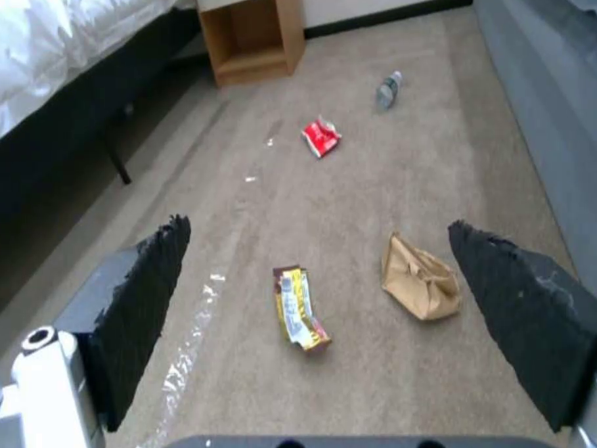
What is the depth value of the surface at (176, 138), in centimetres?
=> 137.6 cm.
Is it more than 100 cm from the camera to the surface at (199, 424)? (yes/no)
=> No.
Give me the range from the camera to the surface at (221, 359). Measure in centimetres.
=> 63.8 cm.
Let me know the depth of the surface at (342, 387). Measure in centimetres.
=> 55.1 cm.
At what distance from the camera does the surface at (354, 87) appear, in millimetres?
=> 1288 mm.
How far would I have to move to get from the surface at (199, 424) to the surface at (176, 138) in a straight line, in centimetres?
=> 104.0 cm.
